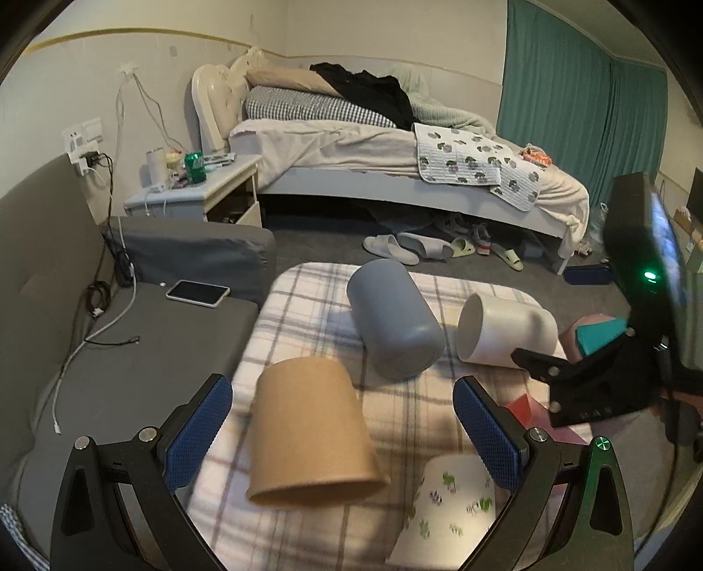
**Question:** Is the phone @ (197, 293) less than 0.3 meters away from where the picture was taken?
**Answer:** No

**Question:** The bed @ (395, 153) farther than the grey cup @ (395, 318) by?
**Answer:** 0.85 meters

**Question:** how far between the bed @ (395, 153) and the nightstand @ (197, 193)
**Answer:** 0.85 meters

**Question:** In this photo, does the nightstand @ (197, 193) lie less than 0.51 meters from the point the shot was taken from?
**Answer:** No

